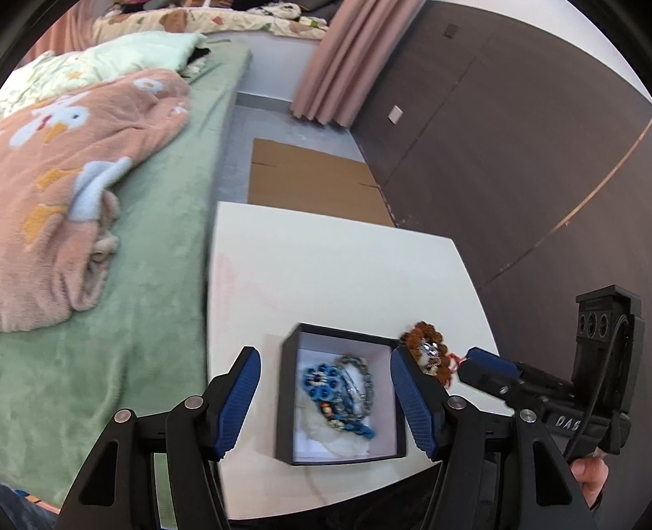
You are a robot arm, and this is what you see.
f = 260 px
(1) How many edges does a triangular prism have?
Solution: Nine edges
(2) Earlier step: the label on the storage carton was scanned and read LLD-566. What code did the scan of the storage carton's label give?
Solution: LLD-566
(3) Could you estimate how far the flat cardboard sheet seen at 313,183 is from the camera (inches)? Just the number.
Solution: 45.9
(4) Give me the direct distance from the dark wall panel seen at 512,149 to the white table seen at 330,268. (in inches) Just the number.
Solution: 30.8
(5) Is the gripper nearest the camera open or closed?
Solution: The gripper is open, with its two fingers spread apart.
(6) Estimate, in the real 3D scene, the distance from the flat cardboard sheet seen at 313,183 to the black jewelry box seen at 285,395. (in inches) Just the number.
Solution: 42.8
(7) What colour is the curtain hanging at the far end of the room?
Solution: The curtain is a dusty pink.
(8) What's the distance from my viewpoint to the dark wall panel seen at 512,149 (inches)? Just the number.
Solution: 24.9
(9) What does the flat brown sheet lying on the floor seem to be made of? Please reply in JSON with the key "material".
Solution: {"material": "cardboard"}
